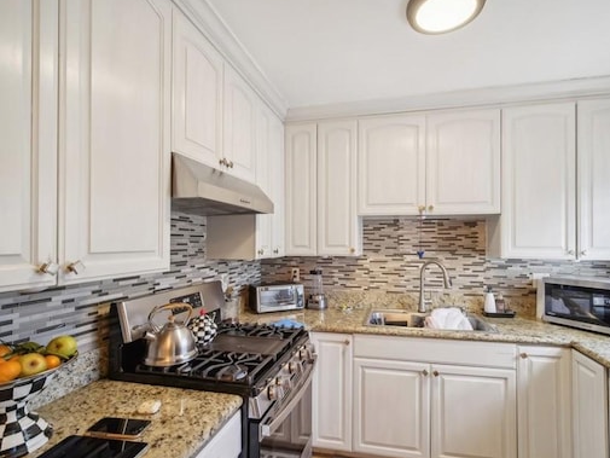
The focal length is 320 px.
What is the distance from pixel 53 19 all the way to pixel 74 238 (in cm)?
56

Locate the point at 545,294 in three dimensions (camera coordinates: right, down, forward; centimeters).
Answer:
(160, 43, 208)

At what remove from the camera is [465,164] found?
2.21m

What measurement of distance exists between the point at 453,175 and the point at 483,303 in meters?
0.98

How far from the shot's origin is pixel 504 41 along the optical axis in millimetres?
1609

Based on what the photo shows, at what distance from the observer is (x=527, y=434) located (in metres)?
1.79

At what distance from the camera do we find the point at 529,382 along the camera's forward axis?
1.78 meters

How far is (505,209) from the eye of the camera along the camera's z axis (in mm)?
2136

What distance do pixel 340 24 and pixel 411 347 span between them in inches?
71.5

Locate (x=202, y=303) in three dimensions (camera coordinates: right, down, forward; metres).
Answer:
(-0.57, 0.42, 1.78)

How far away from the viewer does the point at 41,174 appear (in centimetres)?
79

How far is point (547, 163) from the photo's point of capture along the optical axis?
6.82 ft

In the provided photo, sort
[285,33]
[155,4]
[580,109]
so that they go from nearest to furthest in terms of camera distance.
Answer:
1. [155,4]
2. [285,33]
3. [580,109]

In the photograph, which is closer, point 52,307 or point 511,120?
point 52,307

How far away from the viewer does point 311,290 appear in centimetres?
263

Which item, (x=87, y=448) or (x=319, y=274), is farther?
(x=319, y=274)

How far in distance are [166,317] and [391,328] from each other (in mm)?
1335

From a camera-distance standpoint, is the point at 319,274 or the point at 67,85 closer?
the point at 67,85

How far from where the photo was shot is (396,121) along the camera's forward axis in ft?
7.68

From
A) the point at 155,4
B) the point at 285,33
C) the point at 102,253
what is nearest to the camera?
the point at 102,253

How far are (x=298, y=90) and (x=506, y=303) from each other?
212 centimetres

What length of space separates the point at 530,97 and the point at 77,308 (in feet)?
9.06

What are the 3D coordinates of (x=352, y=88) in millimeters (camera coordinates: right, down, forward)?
(323, -951, 2159)
